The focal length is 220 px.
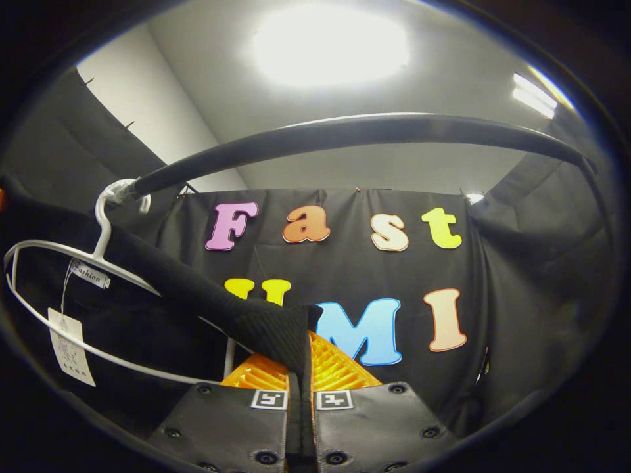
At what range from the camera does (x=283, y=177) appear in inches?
95.30

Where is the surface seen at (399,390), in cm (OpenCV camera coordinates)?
(3.6, 7.0, 5.9)

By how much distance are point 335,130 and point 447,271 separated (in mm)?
901

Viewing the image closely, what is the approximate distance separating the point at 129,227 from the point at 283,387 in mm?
1171

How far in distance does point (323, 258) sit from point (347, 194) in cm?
45.9

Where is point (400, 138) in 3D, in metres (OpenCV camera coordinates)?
(0.045, -0.057, 0.092)

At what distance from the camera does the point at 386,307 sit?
722 mm

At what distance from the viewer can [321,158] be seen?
215.6cm

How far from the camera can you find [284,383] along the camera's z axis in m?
0.075

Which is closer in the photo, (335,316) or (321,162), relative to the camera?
(335,316)

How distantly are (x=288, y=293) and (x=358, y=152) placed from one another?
1.870 metres

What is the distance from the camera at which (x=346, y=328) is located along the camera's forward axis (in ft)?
2.266

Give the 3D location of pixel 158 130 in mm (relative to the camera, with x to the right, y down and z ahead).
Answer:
(-1247, -998, 1144)

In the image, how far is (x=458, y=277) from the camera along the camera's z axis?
0.742 metres

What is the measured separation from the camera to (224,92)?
1321mm

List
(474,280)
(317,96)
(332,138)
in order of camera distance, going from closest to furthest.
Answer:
(332,138), (474,280), (317,96)

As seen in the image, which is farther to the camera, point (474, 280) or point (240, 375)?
point (474, 280)

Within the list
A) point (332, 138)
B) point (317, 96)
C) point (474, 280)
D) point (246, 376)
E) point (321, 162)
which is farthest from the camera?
point (321, 162)

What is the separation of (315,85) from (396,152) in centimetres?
114.4

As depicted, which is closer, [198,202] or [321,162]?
[198,202]

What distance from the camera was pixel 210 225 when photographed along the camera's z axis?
1016 millimetres

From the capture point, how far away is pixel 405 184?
2.434 metres

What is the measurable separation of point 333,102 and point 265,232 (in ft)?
4.777
